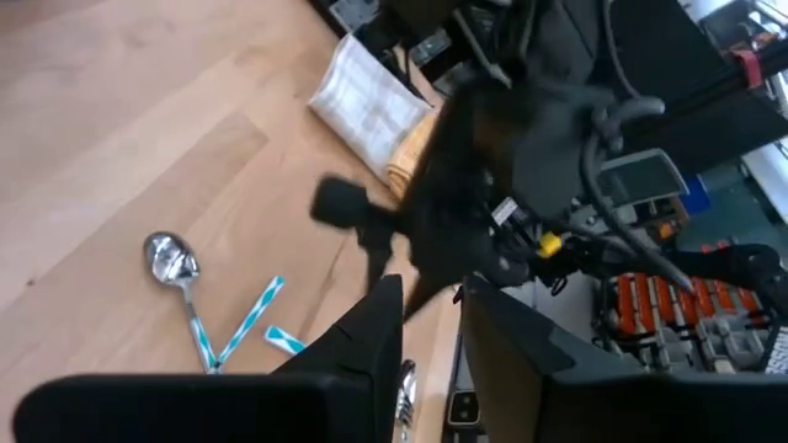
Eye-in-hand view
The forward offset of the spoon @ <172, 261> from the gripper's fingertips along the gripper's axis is 20 centimeters.
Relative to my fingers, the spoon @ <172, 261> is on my left.
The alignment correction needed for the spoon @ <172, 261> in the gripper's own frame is 19 centimeters left and 8 centimeters down.
